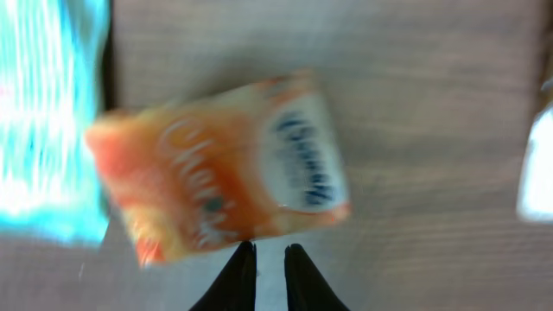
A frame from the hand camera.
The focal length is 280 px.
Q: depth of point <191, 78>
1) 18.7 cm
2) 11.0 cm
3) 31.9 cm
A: 2) 11.0 cm
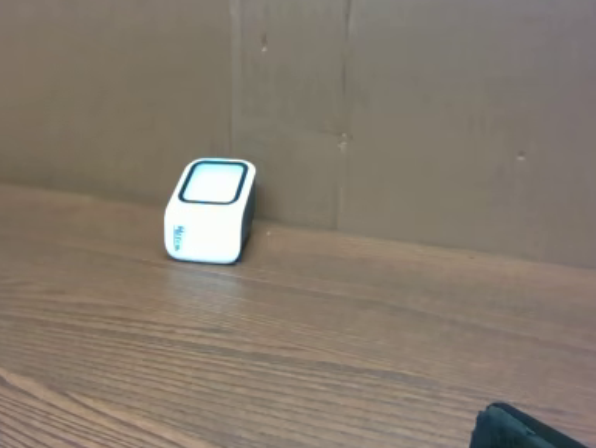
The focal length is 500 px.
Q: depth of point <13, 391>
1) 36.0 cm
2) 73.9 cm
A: 1) 36.0 cm
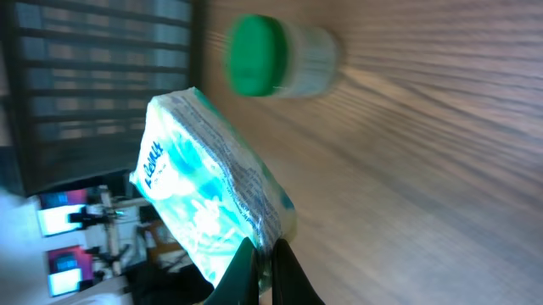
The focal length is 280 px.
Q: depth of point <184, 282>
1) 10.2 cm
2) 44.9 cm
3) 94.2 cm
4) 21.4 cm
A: 2) 44.9 cm
